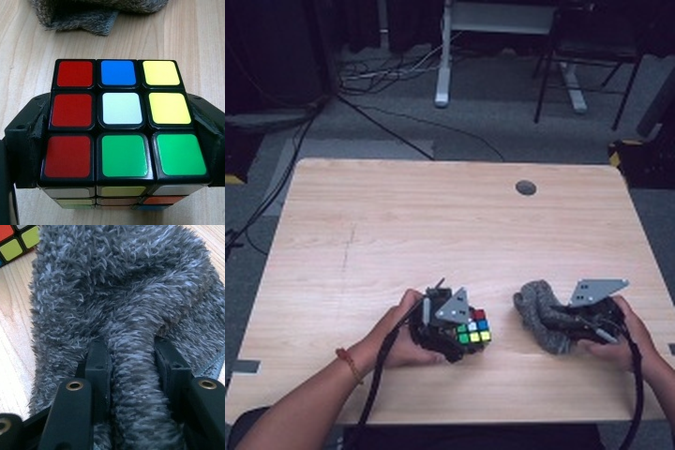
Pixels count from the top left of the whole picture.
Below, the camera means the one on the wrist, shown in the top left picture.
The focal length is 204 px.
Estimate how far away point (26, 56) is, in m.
0.178
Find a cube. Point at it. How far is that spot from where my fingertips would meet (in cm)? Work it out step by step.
Where the fingertips would meet: pixel (120, 116), depth ≈ 11.2 cm
Cube: pixel (121, 122), depth ≈ 8.1 cm
Forward = object depth - fingertip depth = 8.1 - 11.2 = -3.1 cm
Right of the fingertips ≈ -0.2 cm
Down from the fingertips ≈ 0.2 cm
Straight-line distance = √(forward² + right² + down²) = √((-3.1)² + (-0.2)² + 0.2²) = 3.1 cm
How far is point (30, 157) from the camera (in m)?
0.072
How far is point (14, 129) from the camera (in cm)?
7.0
